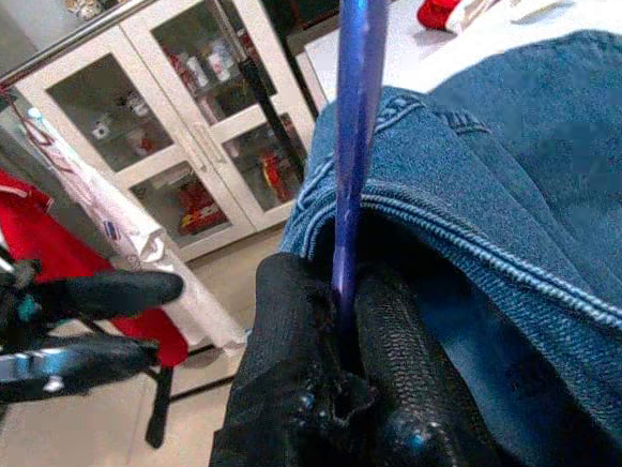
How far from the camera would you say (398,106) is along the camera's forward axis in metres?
0.136

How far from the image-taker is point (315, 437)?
54mm

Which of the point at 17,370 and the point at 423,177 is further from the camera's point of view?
the point at 17,370

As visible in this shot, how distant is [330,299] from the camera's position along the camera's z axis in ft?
0.245

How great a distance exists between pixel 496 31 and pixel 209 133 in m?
1.077

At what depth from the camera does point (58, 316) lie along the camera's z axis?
0.243 meters

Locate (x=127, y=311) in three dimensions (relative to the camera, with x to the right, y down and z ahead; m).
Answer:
(-0.109, 0.046, 0.254)

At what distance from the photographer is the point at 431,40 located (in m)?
0.563

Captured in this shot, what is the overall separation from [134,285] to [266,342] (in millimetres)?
210

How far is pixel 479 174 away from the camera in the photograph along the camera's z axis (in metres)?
0.117

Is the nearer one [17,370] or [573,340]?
[573,340]

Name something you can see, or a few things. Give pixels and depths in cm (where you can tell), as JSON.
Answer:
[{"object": "dark clothes rack", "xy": [260, 93], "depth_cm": 81.7}, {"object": "glass-door cabinet", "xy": [181, 124]}, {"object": "thin purple hanger", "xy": [359, 134]}]

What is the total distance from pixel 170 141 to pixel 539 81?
1.351 metres

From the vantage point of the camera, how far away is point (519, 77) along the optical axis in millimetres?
184

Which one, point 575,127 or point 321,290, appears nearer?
point 321,290

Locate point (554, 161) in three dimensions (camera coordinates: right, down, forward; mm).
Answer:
(93, -28, 168)

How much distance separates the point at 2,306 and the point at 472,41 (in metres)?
0.370

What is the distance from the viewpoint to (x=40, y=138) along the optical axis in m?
0.834
